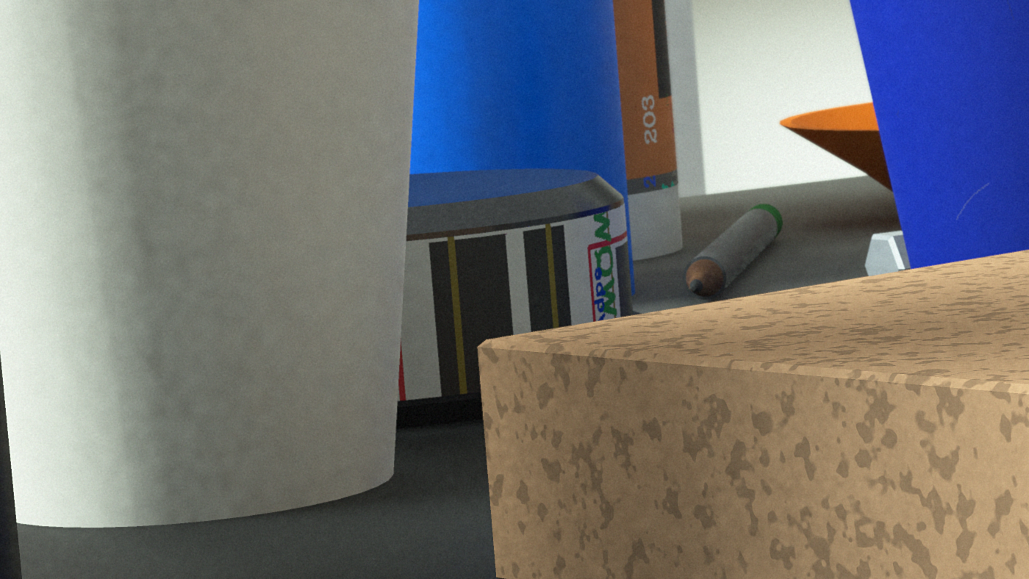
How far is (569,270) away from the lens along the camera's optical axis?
1.852 ft

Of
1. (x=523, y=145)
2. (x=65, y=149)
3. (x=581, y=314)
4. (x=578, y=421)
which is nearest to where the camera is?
(x=578, y=421)

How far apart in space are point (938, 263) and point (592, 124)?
4.52 inches

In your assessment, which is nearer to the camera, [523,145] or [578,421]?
[578,421]

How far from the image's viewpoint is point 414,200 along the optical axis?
0.567m

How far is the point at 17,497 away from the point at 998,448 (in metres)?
0.188

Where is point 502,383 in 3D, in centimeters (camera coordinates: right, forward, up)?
(-0.1, 41.3, -1.1)

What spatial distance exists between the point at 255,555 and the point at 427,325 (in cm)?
10.6

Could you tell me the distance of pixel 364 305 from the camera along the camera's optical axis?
1.609 ft

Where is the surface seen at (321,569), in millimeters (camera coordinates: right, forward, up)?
(-24, 438, -35)

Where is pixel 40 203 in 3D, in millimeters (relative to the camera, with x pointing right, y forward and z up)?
(-64, 474, 12)

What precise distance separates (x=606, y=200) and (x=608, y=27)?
0.143m

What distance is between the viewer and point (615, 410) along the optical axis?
395mm

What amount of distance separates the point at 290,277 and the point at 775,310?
8.5 cm

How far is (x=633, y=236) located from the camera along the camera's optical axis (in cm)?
79.6

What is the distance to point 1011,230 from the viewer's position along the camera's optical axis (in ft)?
1.963

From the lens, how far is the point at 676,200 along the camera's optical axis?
2.664ft

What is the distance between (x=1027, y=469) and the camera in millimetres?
343

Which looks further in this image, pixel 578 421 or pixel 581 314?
pixel 581 314

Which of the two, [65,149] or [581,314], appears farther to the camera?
[581,314]

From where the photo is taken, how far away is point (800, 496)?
1.218 ft

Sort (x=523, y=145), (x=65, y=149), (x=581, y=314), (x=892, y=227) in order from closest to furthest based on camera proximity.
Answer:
1. (x=65, y=149)
2. (x=581, y=314)
3. (x=523, y=145)
4. (x=892, y=227)

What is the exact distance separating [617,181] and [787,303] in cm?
29.0
